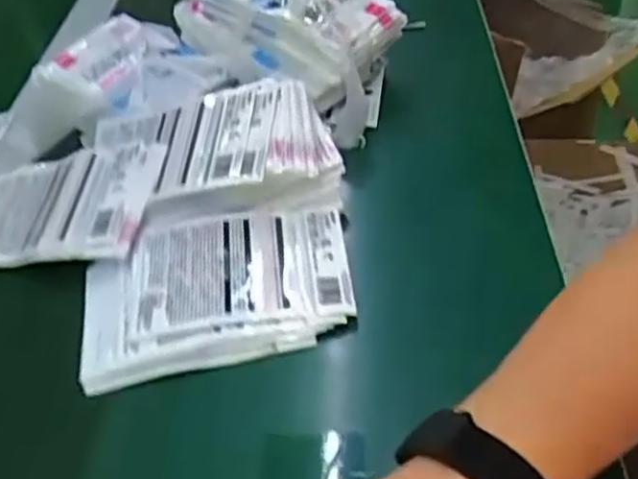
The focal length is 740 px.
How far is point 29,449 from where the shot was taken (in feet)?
2.053

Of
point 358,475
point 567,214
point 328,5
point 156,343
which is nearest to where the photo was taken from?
point 358,475

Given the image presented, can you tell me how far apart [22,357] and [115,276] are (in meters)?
0.174

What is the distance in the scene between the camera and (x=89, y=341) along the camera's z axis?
461 millimetres

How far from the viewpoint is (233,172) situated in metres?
0.508

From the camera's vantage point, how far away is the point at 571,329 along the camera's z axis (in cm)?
36.8

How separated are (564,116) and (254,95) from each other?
88.3 cm

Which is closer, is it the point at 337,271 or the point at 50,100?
the point at 337,271

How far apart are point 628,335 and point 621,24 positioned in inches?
48.43

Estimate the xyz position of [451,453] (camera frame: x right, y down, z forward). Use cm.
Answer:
(5.1, 8.3, 29.2)

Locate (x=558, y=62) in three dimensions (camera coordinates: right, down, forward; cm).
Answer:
(43.2, -31.9, 132.6)

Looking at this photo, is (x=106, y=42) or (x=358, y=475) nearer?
(x=358, y=475)

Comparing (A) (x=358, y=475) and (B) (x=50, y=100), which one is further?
(B) (x=50, y=100)

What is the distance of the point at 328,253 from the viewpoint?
1.611 ft

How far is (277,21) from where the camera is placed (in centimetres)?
58.6

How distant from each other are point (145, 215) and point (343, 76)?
195 millimetres

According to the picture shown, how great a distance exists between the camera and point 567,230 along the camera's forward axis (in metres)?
1.156

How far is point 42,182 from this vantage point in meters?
0.562

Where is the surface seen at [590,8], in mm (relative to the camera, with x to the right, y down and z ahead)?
(545, -464, 1471)

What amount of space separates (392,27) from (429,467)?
0.436 metres

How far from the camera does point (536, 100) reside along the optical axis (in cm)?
137.3

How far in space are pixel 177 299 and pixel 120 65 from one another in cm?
26.3

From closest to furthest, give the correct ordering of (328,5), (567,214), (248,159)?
(248,159)
(328,5)
(567,214)
